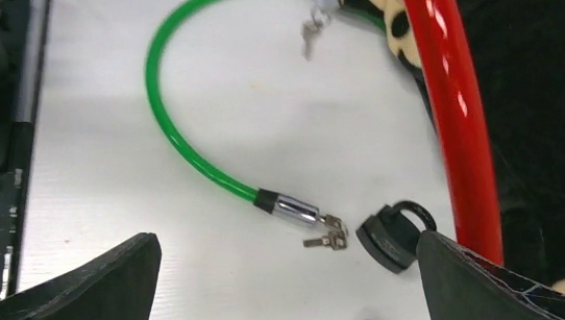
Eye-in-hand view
> What's the camera's distance to the spot at (x=171, y=239)?
A: 38.5 centimetres
B: 20.9 centimetres
C: 71.2 centimetres
D: 11.3 centimetres
A
> So which is further, the spot at (x=448, y=288) or the spot at (x=321, y=45)?
A: the spot at (x=448, y=288)
B: the spot at (x=321, y=45)
B
> How far would I have to move to get from the spot at (x=321, y=45) to the spot at (x=249, y=82) in a straight line?
A: 10.2 centimetres
B: 17.5 centimetres
A
> Give me the range from the camera to the spot at (x=161, y=124).
A: 321.2 centimetres
B: 164.1 centimetres
C: 83.9 centimetres
D: 42.8 centimetres
D
> Find the depth of the spot at (x=345, y=59).
A: 108.3 centimetres
B: 51.7 centimetres
C: 24.7 centimetres
B
> closer one? the spot at (x=280, y=205) / the spot at (x=249, y=82)
A: the spot at (x=280, y=205)
B: the spot at (x=249, y=82)
A
> In three-dimensional space, how far apart are the spot at (x=345, y=59) and the spot at (x=280, y=205)?
A: 2.3 centimetres
B: 4.8 centimetres
C: 10.0 centimetres
D: 20.8 centimetres
D
